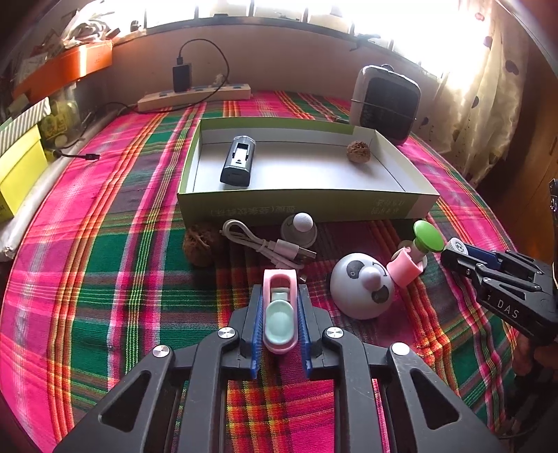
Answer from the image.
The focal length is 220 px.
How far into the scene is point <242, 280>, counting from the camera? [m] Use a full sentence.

The camera's distance to point <242, 280> comes out to 0.134 m.

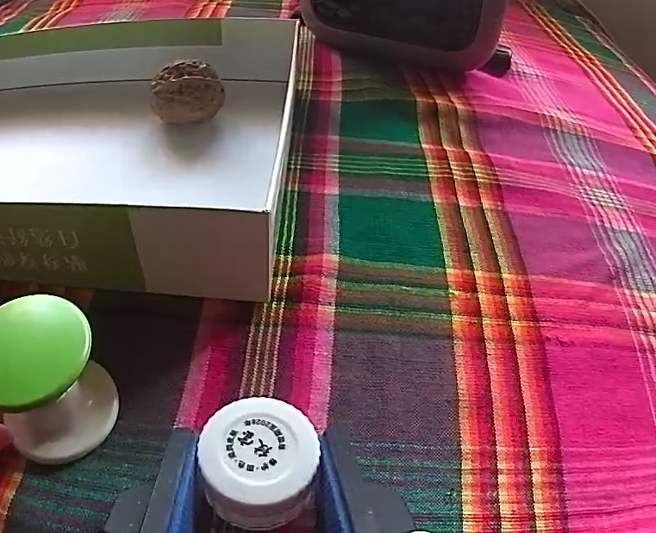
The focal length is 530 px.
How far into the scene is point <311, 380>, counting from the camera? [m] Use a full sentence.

The camera's distance to point <311, 380> comes out to 0.142 m.

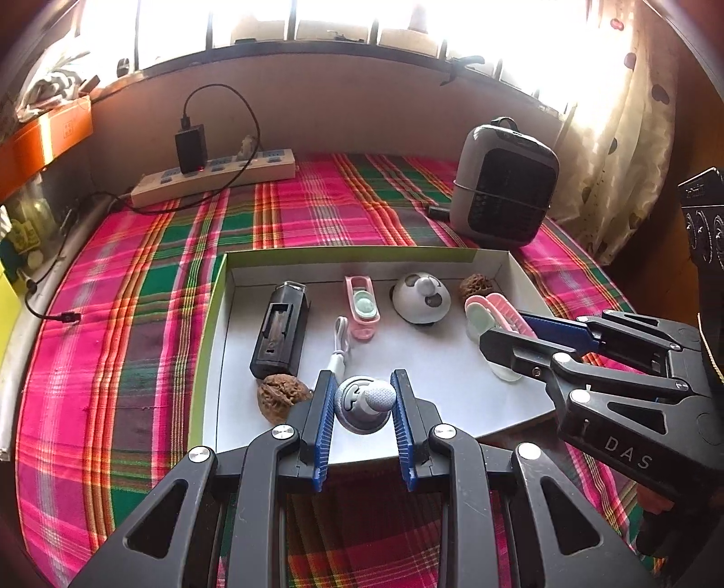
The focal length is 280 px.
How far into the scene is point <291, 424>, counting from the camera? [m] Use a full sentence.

The camera's distance to point <291, 424> comes out to 0.085 m.

